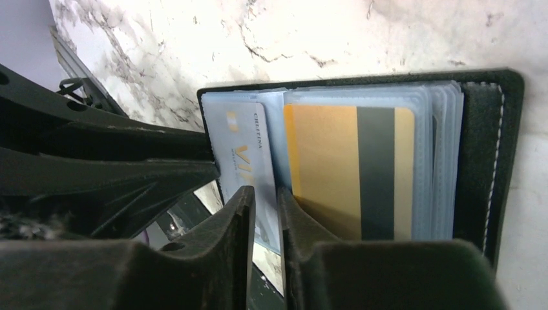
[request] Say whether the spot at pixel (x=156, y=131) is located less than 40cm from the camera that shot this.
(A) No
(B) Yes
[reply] (B)
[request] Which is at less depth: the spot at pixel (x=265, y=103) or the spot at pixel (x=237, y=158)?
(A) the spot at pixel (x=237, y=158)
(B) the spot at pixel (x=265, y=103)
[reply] (B)
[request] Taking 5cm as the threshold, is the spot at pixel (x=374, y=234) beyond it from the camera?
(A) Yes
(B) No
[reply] (A)
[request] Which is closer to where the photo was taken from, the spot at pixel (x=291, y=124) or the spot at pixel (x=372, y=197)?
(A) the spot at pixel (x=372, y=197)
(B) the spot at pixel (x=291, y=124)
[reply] (A)
